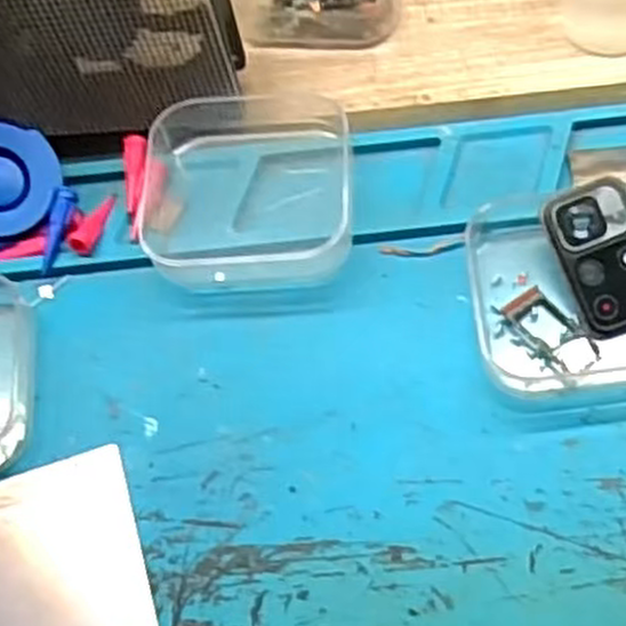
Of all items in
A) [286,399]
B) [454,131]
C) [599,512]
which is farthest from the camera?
[454,131]

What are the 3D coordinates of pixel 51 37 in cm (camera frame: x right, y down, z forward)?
(-7.6, -8.0, 28.7)

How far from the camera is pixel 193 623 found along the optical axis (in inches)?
8.87

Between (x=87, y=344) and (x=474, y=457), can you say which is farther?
(x=87, y=344)

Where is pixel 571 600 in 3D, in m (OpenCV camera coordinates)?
(0.067, 0.074, 0.209)

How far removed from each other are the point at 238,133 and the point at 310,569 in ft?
0.49

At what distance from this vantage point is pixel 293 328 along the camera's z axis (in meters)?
0.27

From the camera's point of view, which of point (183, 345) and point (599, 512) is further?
point (183, 345)

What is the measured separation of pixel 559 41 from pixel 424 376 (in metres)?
0.14

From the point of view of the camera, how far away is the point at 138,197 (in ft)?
0.96

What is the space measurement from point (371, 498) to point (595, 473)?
63mm

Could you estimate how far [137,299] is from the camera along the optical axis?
0.928ft

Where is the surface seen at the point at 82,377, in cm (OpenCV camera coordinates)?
(-6.8, 2.0, 27.1)

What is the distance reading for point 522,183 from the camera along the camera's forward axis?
0.912ft

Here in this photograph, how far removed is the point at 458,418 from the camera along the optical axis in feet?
0.79

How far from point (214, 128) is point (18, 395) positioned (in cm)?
10.6

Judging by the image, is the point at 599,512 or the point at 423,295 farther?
the point at 423,295

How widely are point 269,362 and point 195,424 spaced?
0.03 meters

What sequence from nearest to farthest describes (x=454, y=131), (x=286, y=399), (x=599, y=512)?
(x=599, y=512) → (x=286, y=399) → (x=454, y=131)

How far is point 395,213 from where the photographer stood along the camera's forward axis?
0.910 ft

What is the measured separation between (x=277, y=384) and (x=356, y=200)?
6.5cm

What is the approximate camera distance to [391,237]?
0.28 meters

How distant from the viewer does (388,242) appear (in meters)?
0.28
